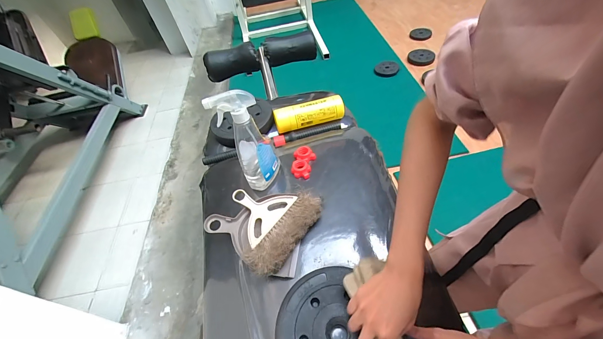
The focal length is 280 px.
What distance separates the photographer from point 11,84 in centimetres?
156.9

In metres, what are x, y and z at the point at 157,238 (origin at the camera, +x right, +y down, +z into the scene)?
(-0.660, 0.320, 1.264)

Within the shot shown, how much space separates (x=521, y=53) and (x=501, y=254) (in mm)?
353

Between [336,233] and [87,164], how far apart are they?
2.152 m

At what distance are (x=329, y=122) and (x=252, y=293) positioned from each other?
1.589ft

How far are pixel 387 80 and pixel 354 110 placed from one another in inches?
11.50

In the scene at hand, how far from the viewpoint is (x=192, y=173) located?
1561mm

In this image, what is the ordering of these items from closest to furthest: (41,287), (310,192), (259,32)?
(310,192)
(41,287)
(259,32)

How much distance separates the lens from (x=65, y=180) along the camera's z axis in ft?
6.085

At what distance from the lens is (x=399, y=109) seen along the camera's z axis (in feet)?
6.465

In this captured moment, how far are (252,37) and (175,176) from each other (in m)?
1.656

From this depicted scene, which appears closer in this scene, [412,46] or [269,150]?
[269,150]

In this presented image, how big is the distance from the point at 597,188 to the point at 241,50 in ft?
4.023

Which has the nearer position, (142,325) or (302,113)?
(302,113)

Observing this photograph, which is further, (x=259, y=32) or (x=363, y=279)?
(x=259, y=32)

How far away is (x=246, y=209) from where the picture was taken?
0.563 metres

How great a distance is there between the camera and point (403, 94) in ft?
6.397

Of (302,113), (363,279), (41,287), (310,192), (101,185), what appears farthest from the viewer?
(101,185)

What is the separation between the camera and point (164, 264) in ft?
3.892

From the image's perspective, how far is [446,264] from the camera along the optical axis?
0.577 metres

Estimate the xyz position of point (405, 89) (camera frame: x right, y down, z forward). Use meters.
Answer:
(0.731, -0.565, 1.936)

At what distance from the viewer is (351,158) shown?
25.20 inches

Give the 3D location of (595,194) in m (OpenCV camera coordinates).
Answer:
(0.189, 0.016, 0.177)
